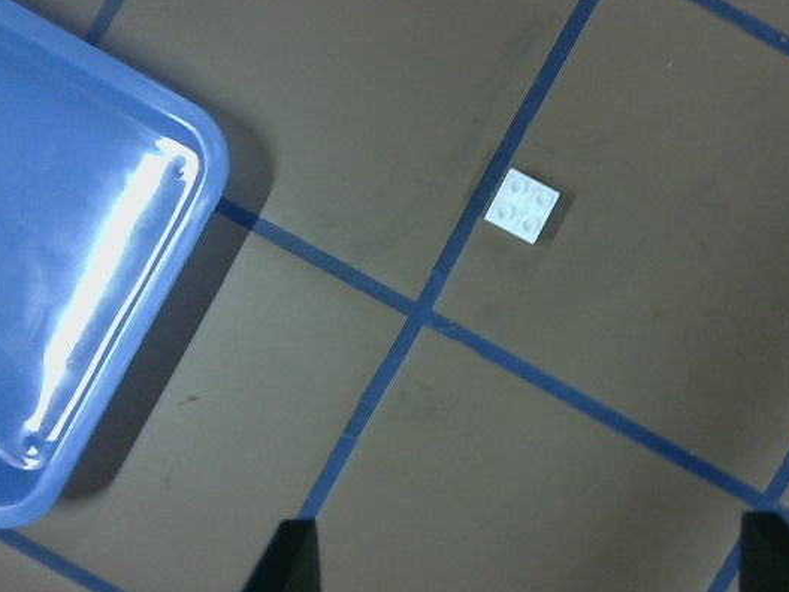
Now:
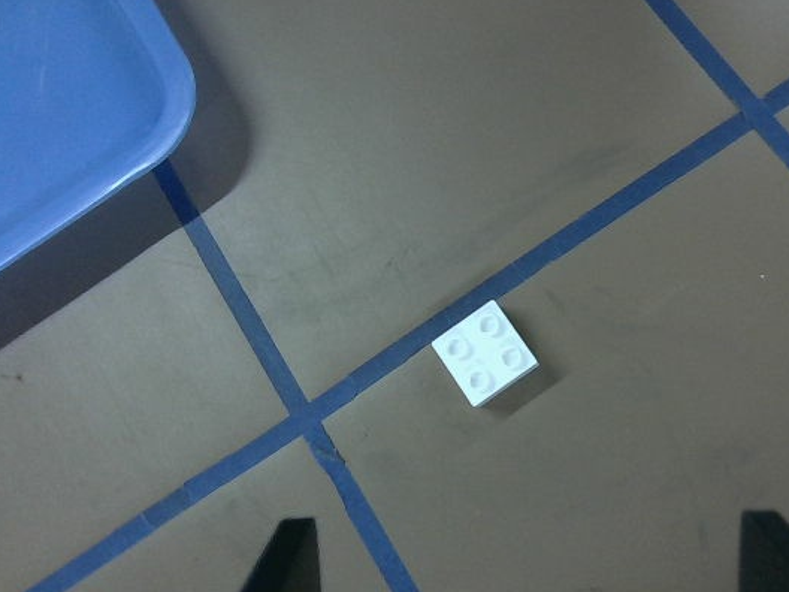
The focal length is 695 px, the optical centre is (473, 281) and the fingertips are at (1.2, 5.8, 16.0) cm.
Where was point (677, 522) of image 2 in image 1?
[686, 248]
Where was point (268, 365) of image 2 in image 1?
[373, 292]
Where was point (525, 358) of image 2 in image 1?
[551, 195]
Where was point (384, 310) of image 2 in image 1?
[434, 213]
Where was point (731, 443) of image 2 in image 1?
[696, 183]
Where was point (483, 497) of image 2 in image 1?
[562, 298]
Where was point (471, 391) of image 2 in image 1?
[527, 235]
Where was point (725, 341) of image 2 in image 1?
[664, 120]
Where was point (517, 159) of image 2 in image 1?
[469, 61]
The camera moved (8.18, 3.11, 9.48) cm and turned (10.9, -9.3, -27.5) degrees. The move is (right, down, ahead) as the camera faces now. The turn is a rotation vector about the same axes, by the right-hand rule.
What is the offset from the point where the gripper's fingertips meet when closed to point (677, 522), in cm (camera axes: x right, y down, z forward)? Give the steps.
Same point in image 1: (686, 248)
Lens distortion: small
With the camera's turn undone = (686, 248) rotated by (-10.9, 9.3, 27.5) degrees = (777, 519)
Disparity in x = 777 - 677 = 100 px
Pixels from centre = 777 - 473 = 304 px
Depth = (focal length × move right - pixels from centre × move ahead) / disparity = (695 × 8.18 - 304 × 9.48) / 100 = (5685.1 - 2881.92) / 100 = 2803.18 / 100 = 28.0 cm
Right of the camera = (x - centre x) × depth / focal length = (677 - 473) × 28.0 / 695 = 8.2 cm
Down from the camera = (y - centre y) × depth / focal length = (522 - 281) × 28.0 / 695 = 9.7 cm
From the fingertips = (right, down, depth) - fingertips = (8.2, 9.7, 28.0) - (1.2, 5.8, 16.0) = (7.0, 3.9, 12.0) cm
Would the fingertips close on that exact spot? no
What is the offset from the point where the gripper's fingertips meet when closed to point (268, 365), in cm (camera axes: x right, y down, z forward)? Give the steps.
Same point in image 1: (373, 292)
Lens distortion: small
With the camera's turn undone = (373, 292) rotated by (-10.9, 9.3, 27.5) degrees = (457, 399)
Disparity in x = 457 - 268 = 189 px
Pixels from centre = 457 - 473 = -16 px
Depth = (focal length × move right - pixels from centre × move ahead) / disparity = (695 × 8.18 - (-16) × 9.48) / 189 = (5685.1 - (-151.68)) / 189 = 5836.78 / 189 = 30.9 cm
Right of the camera = (x - centre x) × depth / focal length = (268 - 473) × 30.9 / 695 = -9.1 cm
Down from the camera = (y - centre y) × depth / focal length = (365 - 281) × 30.9 / 695 = 3.7 cm
From the fingertips = (right, down, depth) - fingertips = (-9.1, 3.7, 30.9) - (1.2, 5.8, 16.0) = (-10.3, -2.1, 14.9) cm
Would the fingertips close on that exact spot? no
